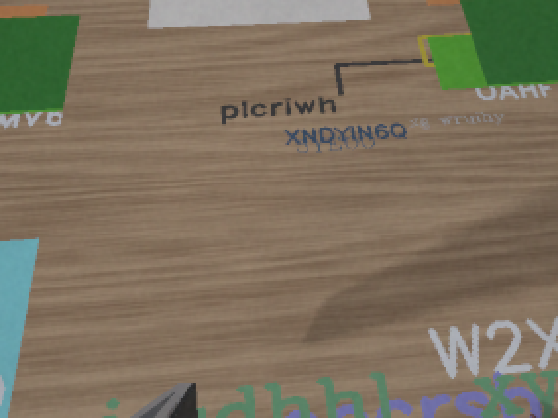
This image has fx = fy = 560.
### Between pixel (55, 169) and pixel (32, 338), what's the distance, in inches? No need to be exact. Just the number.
3

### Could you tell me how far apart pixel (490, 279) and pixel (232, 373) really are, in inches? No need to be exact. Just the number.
4

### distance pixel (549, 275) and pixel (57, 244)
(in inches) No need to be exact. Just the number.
7

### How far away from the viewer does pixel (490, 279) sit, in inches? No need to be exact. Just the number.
7

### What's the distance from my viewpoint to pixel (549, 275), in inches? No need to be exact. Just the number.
7

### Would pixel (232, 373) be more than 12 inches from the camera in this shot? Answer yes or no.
No

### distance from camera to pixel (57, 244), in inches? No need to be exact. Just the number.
8

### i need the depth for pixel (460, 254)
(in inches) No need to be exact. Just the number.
7

